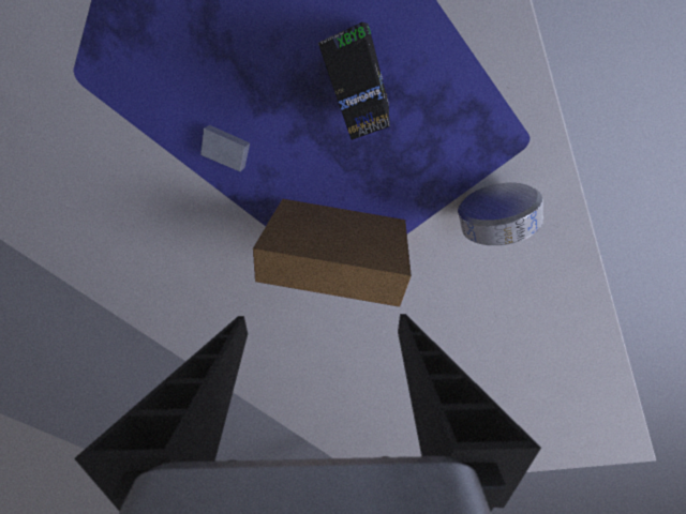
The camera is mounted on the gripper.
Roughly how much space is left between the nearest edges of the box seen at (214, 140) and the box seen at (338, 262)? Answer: 2.4 inches
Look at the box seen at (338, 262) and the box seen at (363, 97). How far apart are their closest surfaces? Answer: 4.8 inches
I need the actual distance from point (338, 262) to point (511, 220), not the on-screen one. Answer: 7.2 inches
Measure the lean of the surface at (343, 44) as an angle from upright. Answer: 90°
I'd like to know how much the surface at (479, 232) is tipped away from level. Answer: 41°
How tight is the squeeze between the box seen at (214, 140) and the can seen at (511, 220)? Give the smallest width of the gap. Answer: 10.4 inches
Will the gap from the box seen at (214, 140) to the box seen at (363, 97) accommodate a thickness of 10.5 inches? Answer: nope
